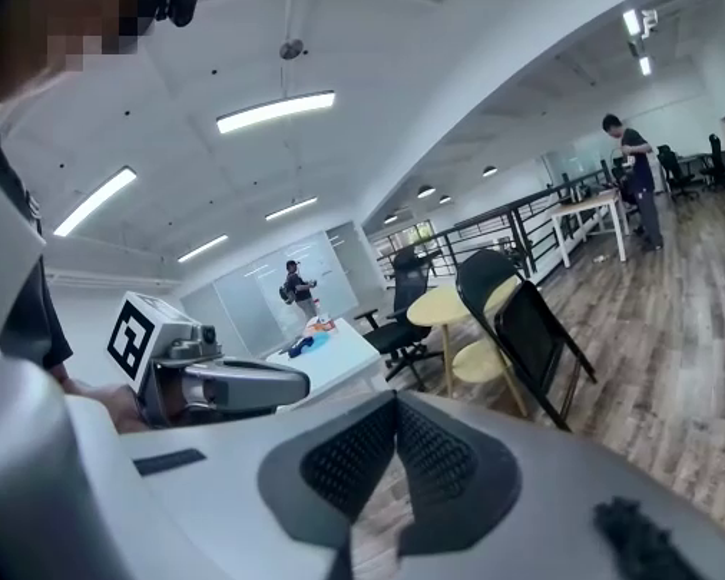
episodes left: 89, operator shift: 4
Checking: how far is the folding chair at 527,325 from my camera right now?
Estimated at 0.76 metres.
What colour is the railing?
The railing is black.
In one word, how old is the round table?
Unknown.
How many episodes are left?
89 episodes
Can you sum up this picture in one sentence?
A tilted wide-angle view from a gripper shows a bright open office with tables, chairs, a railing and a few people standing around.
